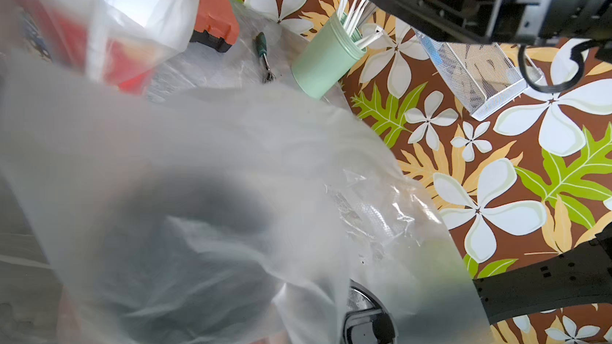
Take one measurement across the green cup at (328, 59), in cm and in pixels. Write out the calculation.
True size ≈ 10.2 cm
Edges: (309, 43), (345, 73)
Size in pixels = √((345 − 309)² + (73 − 43)²) = 47 px
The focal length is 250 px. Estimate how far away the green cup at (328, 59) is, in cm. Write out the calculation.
Distance = focal length × true size ÷ size in pixels = 250 × 10.2 ÷ 47 = 54.3 cm
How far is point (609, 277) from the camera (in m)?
0.297
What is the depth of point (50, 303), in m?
0.194
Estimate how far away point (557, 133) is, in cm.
55.5
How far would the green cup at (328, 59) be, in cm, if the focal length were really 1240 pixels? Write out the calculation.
Distance = focal length × true size ÷ size in pixels = 1240 × 10.2 ÷ 47 = 269.1 cm
